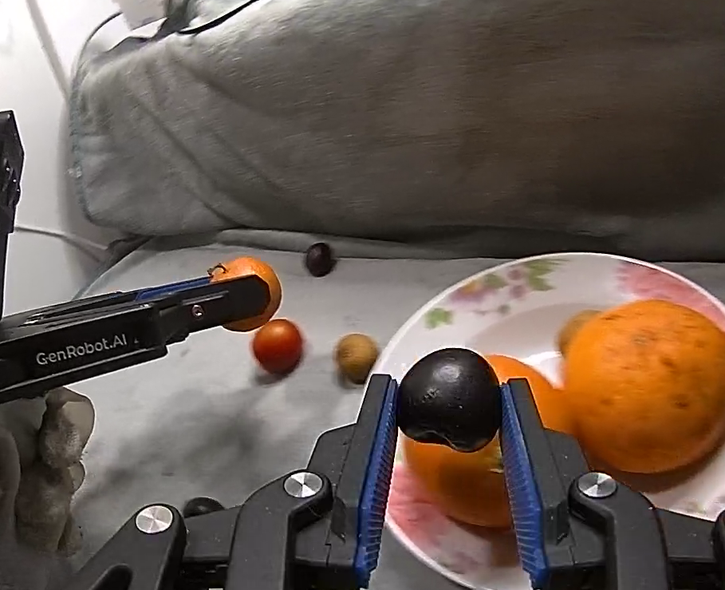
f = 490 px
From the camera, how far is point [538, 363] in cm? A rough figure will do. Don't use digits.
=> Twenty-four centimetres.
From the camera, how far is point [460, 403] in cm? A rough figure will do. Don't use digits.
=> Eleven centimetres.
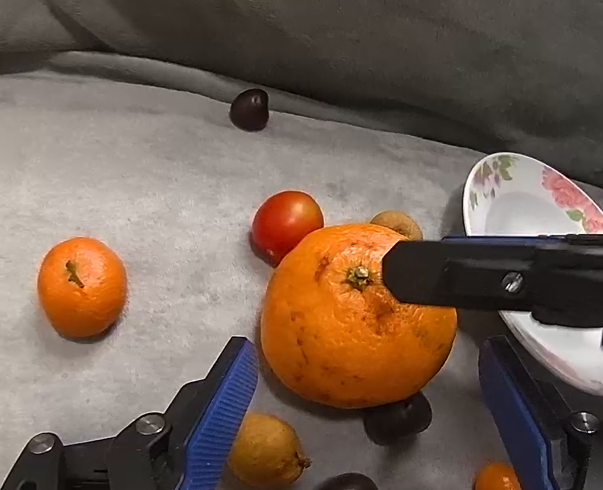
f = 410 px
From the camera, how far is point [146, 246] in cm? A rough figure will do. Don't use digits.
=> Seventeen centimetres.
From the camera, how far is point [563, 138] in cm? A rough figure will do. Don't use digits.
=> Twenty-nine centimetres.
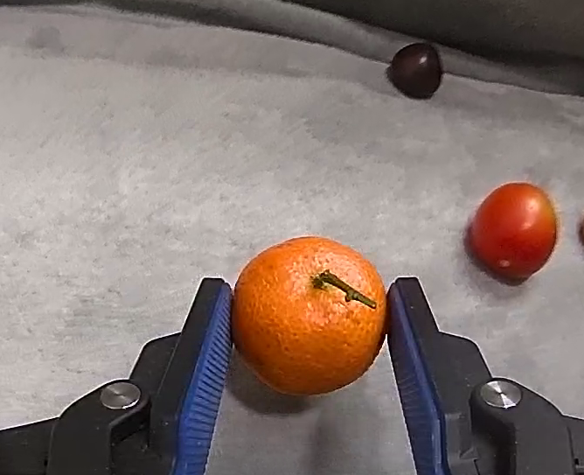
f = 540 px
From the camera, how far is point [573, 338] in cm? A rough figure will do. Don't use digits.
=> Eighteen centimetres.
From the camera, how far is point [182, 290] in cm? A rough figure will do. Don't use digits.
=> Fifteen centimetres.
